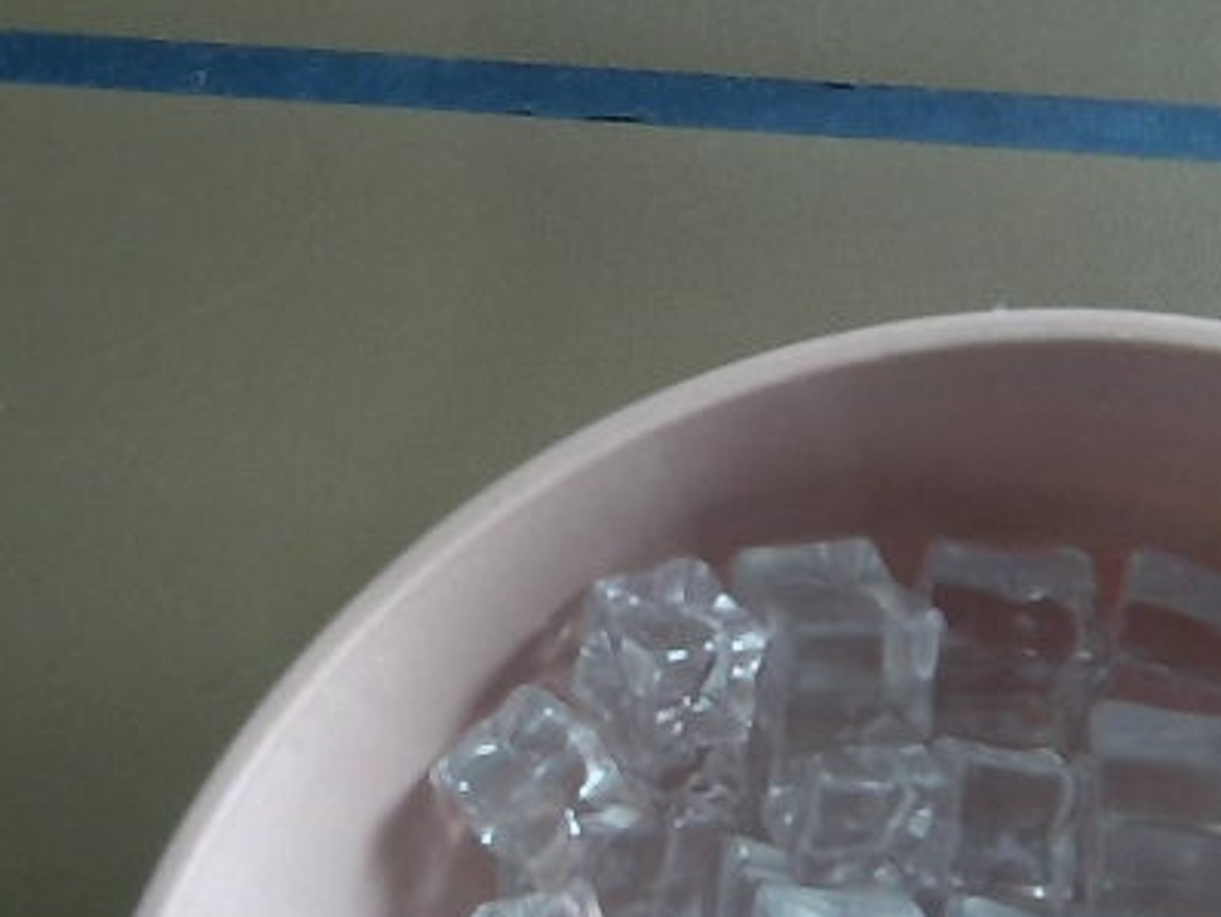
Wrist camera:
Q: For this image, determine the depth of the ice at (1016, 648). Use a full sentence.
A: The distance between the camera and the ice at (1016, 648) comes out to 7.6 inches.
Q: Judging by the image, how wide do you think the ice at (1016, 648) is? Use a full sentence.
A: For the ice at (1016, 648), the width is 0.8 inches.
